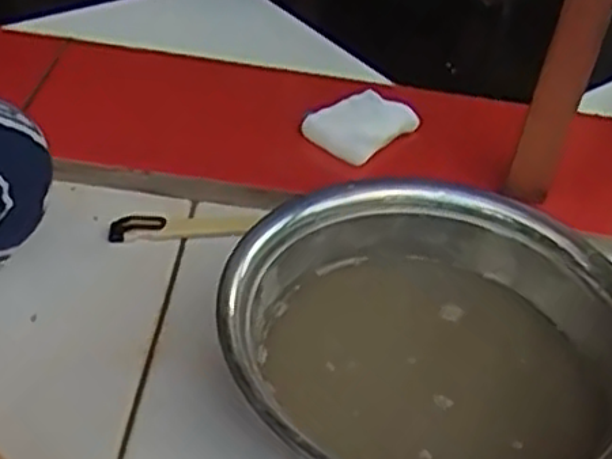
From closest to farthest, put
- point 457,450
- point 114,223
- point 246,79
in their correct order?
1. point 457,450
2. point 114,223
3. point 246,79

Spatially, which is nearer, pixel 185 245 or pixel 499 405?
pixel 499 405

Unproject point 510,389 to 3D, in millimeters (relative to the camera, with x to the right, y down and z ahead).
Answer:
(131, 102, 554)

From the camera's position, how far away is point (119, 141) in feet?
3.687

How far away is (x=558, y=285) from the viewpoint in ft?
1.980

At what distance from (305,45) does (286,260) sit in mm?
427

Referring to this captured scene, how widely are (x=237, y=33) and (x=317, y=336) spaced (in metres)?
0.549

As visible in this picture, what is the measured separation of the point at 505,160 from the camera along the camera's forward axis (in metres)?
0.788

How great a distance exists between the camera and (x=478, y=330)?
59.4 centimetres

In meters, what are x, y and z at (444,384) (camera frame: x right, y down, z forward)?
(0.089, 0.101, 0.559)

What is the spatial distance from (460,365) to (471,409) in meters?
0.035

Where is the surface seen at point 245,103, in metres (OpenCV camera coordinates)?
(-0.071, -0.147, 1.020)

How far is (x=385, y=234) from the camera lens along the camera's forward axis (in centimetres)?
63.2

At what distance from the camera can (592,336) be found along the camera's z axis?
0.579 m

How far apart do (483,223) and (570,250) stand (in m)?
0.063

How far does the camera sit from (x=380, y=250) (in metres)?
0.631

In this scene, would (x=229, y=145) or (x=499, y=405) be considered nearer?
(x=499, y=405)

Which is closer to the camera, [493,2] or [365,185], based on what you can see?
[365,185]

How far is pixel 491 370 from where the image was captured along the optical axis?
0.566m

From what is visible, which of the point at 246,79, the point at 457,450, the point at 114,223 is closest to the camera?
the point at 457,450

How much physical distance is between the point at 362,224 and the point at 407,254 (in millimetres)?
40

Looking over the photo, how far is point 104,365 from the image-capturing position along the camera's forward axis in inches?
27.02

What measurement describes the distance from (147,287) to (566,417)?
1.105 feet
